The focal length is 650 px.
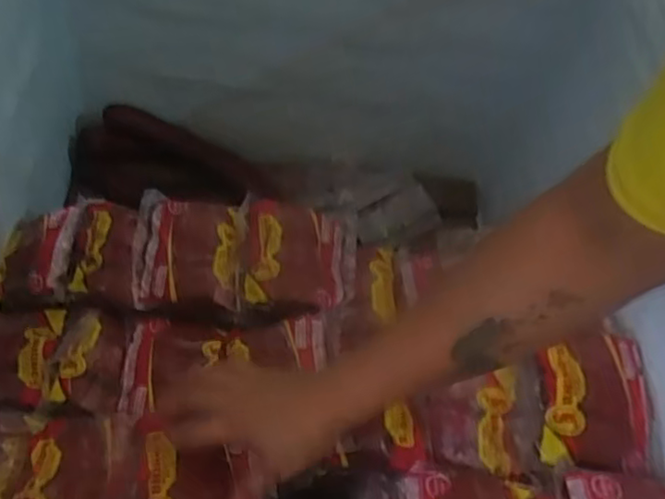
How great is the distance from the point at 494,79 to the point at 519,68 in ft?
0.097

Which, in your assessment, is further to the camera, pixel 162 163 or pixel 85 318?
pixel 162 163

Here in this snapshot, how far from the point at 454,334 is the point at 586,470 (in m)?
0.199

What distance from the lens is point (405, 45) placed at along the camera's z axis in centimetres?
87.0

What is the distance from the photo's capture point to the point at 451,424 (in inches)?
23.00

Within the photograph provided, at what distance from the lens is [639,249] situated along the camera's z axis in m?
0.407

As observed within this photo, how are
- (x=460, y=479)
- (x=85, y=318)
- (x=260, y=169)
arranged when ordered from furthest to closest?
(x=260, y=169) → (x=85, y=318) → (x=460, y=479)

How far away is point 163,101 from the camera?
2.924 feet

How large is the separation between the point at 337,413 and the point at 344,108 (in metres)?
0.557

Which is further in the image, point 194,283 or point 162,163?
point 162,163

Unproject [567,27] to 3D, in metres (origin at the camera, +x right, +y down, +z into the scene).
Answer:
(0.264, -0.255, 0.868)

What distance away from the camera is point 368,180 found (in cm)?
99.4

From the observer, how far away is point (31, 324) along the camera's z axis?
2.048 feet

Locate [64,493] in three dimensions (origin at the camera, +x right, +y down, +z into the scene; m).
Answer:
(-0.218, 0.199, 0.488)

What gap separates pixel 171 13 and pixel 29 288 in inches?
15.31

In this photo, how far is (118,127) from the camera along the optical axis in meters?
0.901

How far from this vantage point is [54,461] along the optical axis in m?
0.501

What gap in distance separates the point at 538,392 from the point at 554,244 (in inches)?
8.54

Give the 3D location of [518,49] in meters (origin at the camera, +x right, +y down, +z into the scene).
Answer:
(0.214, -0.237, 0.880)

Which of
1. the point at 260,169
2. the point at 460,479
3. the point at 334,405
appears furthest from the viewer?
the point at 260,169

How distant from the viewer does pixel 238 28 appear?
832mm

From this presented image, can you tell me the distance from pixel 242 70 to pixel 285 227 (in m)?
0.294

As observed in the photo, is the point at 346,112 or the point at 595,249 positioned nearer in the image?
the point at 595,249
